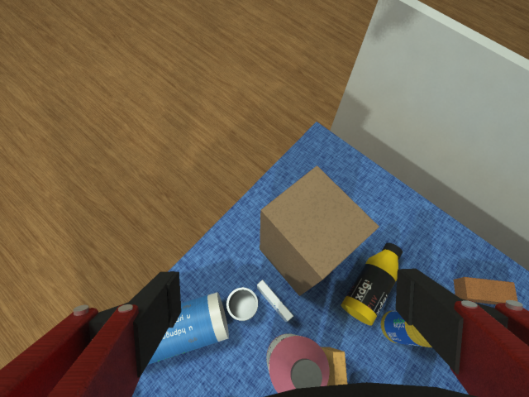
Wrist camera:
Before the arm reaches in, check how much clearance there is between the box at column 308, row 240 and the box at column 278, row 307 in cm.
3
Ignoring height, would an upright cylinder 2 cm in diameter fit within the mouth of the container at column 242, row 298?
yep
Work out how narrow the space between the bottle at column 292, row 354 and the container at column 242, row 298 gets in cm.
5
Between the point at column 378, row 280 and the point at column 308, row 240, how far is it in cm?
20
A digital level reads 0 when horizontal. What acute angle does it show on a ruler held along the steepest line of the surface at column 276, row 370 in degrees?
61
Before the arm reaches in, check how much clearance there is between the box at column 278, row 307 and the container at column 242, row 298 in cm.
1
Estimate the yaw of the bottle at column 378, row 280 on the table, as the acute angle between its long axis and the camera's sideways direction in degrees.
54
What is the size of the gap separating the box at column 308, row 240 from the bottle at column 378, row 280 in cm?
4
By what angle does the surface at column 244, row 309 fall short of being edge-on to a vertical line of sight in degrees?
90
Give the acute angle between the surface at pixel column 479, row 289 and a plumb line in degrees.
90
